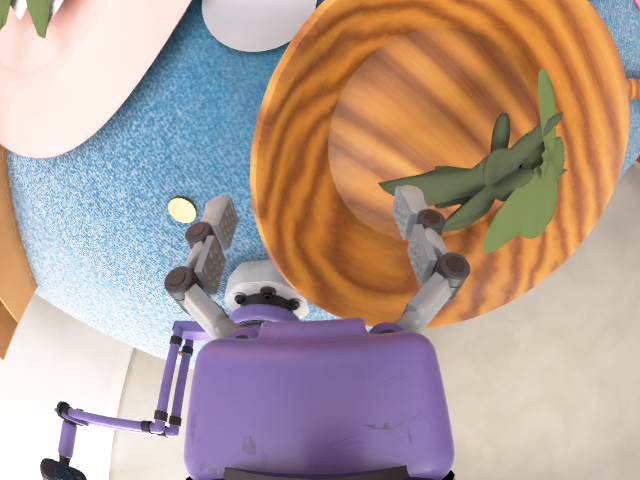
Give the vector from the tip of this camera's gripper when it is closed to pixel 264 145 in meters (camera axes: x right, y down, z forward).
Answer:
(-0.030, -0.038, 0.018)

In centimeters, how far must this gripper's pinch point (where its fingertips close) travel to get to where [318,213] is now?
15.3

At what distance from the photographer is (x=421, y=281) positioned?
99mm

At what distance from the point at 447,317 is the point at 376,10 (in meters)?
0.37

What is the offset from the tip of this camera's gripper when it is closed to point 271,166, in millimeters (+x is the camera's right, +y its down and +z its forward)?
(-31, -32, 44)

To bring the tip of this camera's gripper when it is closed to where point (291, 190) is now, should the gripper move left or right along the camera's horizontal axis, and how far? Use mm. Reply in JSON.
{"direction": "left", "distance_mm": 23}

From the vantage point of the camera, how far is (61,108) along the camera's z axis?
0.18m

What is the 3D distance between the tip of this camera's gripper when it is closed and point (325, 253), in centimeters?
17.0

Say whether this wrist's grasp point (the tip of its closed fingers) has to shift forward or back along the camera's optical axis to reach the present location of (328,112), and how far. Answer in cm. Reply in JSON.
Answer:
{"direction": "forward", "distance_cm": 10.2}

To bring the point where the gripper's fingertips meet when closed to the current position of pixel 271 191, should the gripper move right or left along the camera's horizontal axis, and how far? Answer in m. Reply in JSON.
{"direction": "left", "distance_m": 0.033}

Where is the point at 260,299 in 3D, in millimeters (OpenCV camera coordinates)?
(-92, 92, 387)

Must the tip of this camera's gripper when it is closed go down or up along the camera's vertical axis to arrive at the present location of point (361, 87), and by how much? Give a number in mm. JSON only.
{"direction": "up", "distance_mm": 133}

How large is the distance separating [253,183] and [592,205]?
40.4 cm

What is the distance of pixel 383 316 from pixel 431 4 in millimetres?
346

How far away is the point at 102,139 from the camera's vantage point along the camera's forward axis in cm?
24.0

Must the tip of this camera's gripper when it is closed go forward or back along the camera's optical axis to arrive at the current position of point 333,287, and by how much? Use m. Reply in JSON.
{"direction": "forward", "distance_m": 0.163}

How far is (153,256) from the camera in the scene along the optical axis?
1.300 ft

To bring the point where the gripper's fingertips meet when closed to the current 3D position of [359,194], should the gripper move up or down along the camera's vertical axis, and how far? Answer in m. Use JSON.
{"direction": "up", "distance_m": 0.038}

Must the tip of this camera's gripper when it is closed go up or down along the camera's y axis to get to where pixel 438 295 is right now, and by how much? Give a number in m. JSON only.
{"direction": "down", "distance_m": 0.038}

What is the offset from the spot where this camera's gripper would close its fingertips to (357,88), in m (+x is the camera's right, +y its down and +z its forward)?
(0.041, -0.132, 0.096)
